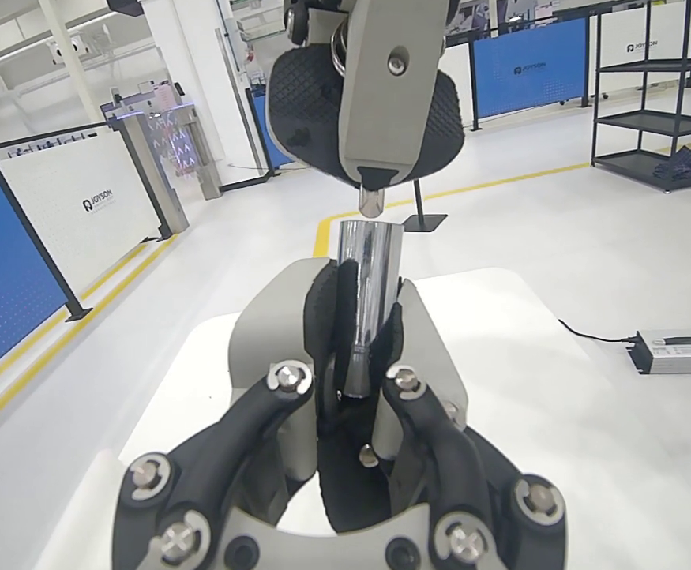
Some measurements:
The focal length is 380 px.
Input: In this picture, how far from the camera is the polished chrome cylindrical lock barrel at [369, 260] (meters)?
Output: 0.11
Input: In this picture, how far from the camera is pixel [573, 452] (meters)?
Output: 0.36
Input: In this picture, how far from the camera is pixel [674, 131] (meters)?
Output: 2.18
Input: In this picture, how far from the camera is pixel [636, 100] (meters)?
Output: 4.21
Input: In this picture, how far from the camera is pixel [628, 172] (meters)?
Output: 2.58
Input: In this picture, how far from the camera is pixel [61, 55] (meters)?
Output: 4.45
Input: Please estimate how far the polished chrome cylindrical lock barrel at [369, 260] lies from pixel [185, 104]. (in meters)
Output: 5.40
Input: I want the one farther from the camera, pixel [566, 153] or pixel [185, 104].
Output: pixel [185, 104]
